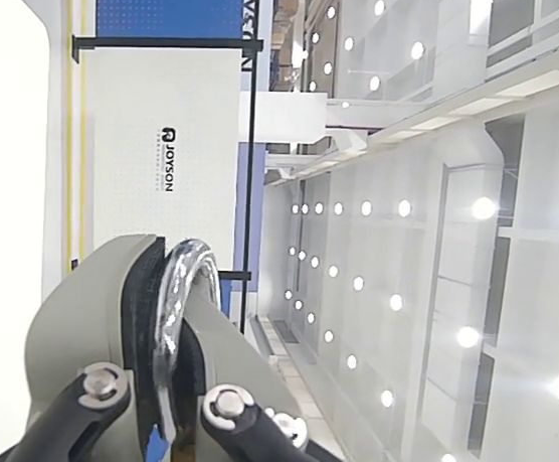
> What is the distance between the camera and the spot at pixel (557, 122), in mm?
That's 6605 mm.
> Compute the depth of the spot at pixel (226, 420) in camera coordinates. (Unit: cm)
Somewhere near 8.8 cm.
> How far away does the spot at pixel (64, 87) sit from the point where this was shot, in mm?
2708 mm, roughly.
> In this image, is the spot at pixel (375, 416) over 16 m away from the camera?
no
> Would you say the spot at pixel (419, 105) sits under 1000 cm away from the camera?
yes
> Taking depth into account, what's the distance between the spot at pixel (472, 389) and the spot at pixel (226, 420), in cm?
They're about 750.9 cm apart.
